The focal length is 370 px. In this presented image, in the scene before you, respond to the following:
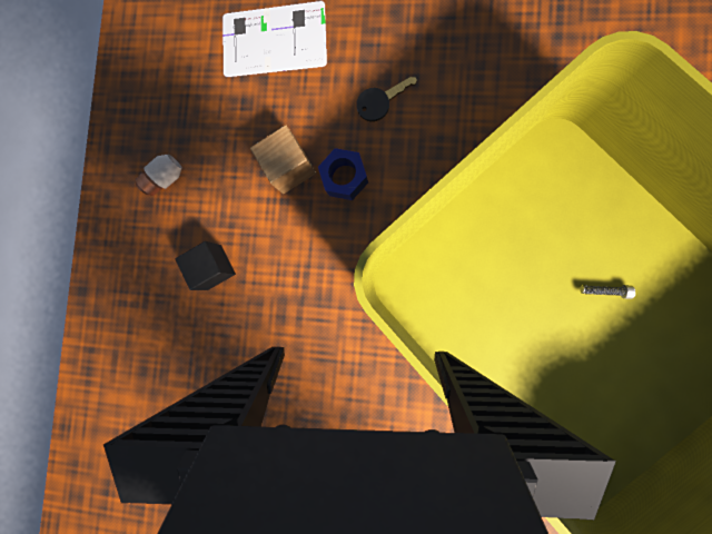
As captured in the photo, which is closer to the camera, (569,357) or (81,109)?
(569,357)

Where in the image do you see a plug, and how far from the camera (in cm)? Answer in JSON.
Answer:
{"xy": [158, 175], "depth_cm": 28.7}

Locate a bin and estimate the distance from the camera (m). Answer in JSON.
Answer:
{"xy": [563, 234], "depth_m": 0.263}

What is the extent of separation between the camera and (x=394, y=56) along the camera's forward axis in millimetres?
289

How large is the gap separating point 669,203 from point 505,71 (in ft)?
0.477

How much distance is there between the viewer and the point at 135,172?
1.019ft

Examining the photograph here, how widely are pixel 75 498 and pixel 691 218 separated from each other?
19.70 inches

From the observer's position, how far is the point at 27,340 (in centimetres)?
110.7

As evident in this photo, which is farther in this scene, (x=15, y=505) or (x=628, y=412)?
(x=15, y=505)

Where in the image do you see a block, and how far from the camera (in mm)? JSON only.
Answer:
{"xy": [283, 160], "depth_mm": 263}

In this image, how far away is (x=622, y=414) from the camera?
0.825 feet

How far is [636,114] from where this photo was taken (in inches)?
8.63

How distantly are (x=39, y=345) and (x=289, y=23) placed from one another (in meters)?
1.268

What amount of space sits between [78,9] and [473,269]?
1.526 meters

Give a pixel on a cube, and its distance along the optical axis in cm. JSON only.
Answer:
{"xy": [205, 266], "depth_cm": 27.0}

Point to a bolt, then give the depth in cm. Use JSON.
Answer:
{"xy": [621, 292], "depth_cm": 25.0}

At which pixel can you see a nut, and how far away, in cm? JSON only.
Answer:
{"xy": [337, 162], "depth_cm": 28.0}

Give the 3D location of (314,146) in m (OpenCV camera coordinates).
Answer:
(-0.033, -0.095, 0.293)

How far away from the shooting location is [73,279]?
0.312 m

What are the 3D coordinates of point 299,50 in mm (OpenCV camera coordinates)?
(-45, -174, 298)

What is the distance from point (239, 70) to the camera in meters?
0.304

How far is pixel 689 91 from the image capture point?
0.608ft

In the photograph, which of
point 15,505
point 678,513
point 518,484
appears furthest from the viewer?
point 15,505
